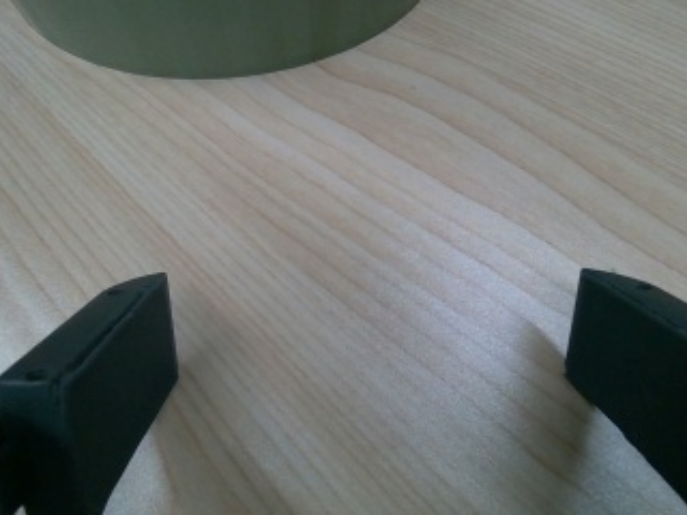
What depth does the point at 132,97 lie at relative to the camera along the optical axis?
13.8 centimetres

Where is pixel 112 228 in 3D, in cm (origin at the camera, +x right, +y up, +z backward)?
(-5.8, 0.7, -11.6)

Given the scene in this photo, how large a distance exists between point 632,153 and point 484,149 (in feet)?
0.135

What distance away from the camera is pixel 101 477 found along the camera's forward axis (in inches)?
2.40

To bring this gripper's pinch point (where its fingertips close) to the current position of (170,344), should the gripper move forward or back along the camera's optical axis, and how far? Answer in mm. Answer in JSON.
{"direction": "back", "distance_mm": 31}

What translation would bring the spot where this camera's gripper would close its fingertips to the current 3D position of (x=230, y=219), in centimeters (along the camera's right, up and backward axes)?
(-3.4, 1.6, -0.6)

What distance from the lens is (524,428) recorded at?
0.316 ft

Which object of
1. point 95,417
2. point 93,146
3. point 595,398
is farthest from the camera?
point 93,146

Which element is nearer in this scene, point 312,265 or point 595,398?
point 595,398

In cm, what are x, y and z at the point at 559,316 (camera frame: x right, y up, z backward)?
(4.9, -1.4, -10.8)

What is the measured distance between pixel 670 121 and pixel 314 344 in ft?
0.401

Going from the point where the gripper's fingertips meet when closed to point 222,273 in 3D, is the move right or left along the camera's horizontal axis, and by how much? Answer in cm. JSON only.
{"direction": "left", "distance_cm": 3.4}

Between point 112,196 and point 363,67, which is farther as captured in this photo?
point 363,67

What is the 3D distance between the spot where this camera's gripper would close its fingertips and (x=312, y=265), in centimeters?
1.4

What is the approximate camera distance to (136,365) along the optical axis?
0.230 feet

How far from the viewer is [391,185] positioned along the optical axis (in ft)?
0.408

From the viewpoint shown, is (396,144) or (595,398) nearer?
(595,398)

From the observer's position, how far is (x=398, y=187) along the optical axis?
0.407 ft

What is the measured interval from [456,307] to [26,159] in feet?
0.398

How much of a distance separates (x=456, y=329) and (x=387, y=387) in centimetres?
2.1

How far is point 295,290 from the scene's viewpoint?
0.359 feet

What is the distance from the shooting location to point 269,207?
0.395ft

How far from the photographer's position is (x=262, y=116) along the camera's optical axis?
0.444ft

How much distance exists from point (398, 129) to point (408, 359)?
2.62 inches

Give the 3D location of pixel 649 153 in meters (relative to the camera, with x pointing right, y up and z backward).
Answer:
(0.085, 0.029, -0.132)

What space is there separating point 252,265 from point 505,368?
0.062m

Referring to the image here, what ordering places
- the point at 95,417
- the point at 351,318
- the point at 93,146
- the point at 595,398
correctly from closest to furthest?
the point at 95,417
the point at 595,398
the point at 351,318
the point at 93,146
